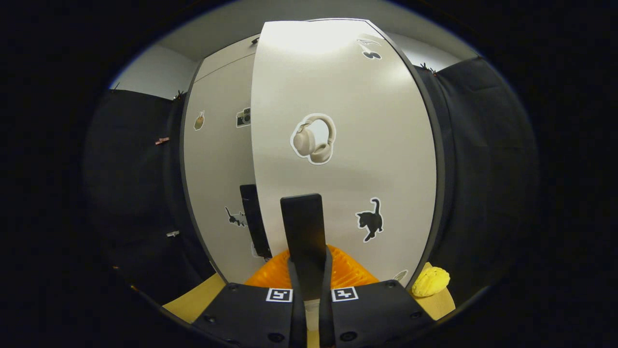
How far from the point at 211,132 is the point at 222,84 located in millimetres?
127

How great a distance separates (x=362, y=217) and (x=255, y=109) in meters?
0.163

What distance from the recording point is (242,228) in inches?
10.45

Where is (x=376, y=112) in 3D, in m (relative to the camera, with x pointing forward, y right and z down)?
(0.142, 0.072, -0.079)

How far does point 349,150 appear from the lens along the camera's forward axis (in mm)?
142

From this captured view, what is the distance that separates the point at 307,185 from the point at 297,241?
0.183 ft

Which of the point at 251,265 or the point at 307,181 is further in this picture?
the point at 251,265

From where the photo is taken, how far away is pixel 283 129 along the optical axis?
0.131 meters

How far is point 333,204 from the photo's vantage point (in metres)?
0.145

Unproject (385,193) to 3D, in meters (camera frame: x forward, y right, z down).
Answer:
(0.152, 0.082, 0.019)

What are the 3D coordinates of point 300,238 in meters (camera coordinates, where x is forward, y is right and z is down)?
(0.110, -0.007, 0.052)

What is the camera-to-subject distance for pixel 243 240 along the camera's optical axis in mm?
270

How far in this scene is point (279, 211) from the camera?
0.440ft

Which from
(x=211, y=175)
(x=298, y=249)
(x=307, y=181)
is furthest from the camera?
(x=211, y=175)

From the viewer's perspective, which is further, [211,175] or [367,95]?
[211,175]

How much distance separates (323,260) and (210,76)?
457mm

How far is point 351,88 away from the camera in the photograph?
0.443ft

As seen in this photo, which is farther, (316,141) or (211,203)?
(211,203)

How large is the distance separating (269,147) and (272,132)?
0.051 feet

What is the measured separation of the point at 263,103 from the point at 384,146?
0.131 meters

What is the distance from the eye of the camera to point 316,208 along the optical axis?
110 mm

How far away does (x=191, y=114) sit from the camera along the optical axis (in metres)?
0.250

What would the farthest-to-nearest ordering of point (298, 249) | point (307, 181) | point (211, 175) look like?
point (211, 175) > point (307, 181) > point (298, 249)
